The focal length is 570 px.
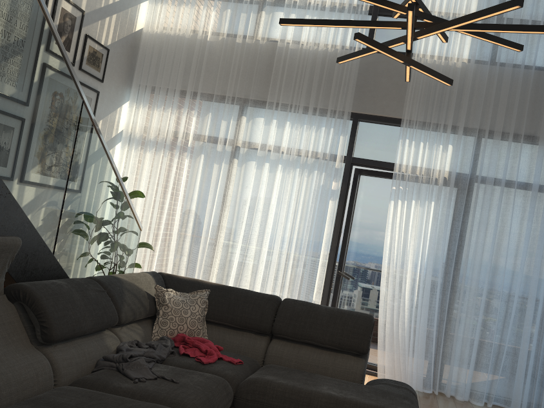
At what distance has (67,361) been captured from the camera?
2.69 metres

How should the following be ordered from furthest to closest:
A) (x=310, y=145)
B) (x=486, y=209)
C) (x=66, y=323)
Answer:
(x=310, y=145), (x=486, y=209), (x=66, y=323)

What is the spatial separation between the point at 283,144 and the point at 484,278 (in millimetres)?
2278

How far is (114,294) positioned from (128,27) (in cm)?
349

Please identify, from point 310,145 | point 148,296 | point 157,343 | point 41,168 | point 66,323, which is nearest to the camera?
point 66,323

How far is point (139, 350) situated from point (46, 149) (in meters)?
1.21

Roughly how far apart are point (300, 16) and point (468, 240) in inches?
106

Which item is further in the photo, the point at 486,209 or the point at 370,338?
the point at 486,209

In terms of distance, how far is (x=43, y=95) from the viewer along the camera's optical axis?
116 inches

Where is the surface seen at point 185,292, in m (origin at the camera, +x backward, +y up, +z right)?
(-3.88, -0.60, -0.59)

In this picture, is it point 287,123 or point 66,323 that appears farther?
point 287,123

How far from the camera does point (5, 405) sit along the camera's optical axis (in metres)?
2.26

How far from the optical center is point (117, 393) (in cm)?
255

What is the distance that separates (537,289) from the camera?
4963 millimetres

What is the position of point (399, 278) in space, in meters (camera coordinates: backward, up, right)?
(-5.17, -0.68, 1.16)

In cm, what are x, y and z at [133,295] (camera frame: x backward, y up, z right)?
(-350, -56, -85)

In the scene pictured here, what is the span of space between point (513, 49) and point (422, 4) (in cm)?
48

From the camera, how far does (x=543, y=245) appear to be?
4.98m

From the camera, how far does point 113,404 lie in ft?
7.65

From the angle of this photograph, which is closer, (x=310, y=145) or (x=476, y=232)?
(x=476, y=232)

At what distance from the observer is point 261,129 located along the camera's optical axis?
5787 millimetres

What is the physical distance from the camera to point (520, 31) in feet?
7.14

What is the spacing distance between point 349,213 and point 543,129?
196 cm
